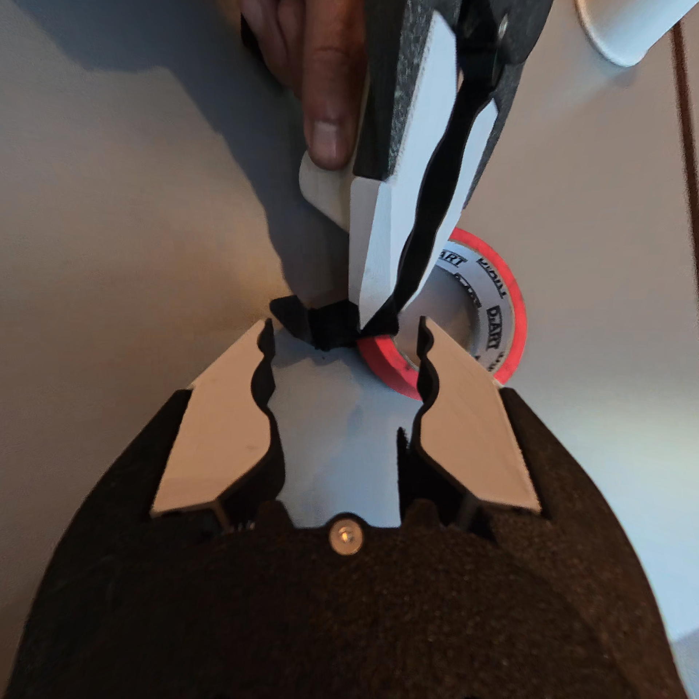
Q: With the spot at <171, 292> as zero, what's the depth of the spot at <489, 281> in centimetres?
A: It's 3.4 cm deeper.
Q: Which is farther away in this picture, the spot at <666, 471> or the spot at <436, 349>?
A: My answer is the spot at <666, 471>.
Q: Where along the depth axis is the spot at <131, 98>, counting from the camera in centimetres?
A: Estimated at 14.1 cm.
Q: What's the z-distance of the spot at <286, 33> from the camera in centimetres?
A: Roughly 11.7 cm.
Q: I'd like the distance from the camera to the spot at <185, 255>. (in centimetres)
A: 14.3 cm or so.
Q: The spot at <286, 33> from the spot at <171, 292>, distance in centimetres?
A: Around 11.8 cm, point to point.
